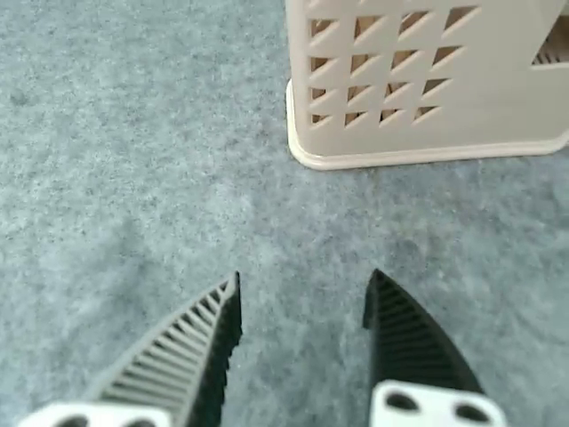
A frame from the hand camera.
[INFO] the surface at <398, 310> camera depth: 4 inches
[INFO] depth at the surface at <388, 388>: 3 inches
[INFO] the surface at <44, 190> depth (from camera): 8 inches
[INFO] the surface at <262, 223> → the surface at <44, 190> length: 5 inches
